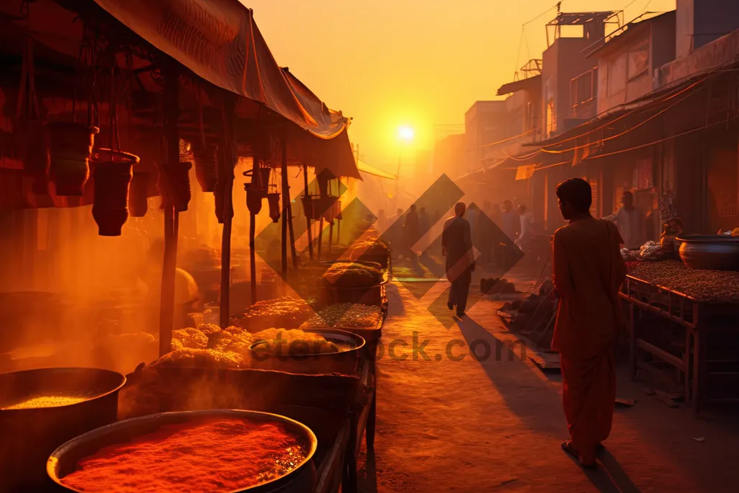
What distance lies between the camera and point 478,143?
2049 inches

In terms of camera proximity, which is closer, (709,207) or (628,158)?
(709,207)

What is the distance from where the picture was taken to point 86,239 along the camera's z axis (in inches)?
357

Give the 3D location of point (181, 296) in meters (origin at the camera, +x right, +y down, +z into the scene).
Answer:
(-2.21, 0.59, 7.51)

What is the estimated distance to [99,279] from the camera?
912 cm

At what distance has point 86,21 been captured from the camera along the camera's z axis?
2.88 meters

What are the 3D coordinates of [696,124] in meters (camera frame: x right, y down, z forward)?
(6.46, -2.41, 12.42)

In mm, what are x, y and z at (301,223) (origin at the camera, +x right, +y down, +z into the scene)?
(-2747, -927, 25877)

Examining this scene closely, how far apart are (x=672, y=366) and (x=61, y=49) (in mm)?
6569

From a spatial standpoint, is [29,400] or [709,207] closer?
[29,400]

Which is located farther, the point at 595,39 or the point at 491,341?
the point at 595,39

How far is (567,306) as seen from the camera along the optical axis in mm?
4665

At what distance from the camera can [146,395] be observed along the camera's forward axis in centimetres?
279

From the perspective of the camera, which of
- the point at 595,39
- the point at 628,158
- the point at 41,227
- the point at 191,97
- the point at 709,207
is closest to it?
the point at 191,97

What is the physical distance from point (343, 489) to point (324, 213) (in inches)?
279

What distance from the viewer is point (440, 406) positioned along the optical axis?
19.4 ft

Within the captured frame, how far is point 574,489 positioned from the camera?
4071 mm

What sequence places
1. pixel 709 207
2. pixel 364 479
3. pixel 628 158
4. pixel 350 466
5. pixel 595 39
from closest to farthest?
1. pixel 350 466
2. pixel 364 479
3. pixel 709 207
4. pixel 628 158
5. pixel 595 39

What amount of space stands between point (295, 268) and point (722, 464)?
531cm

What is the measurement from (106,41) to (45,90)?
1.27m

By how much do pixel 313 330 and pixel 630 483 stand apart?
7.70 ft

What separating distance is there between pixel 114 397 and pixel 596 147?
49.2 ft

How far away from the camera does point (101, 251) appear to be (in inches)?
374
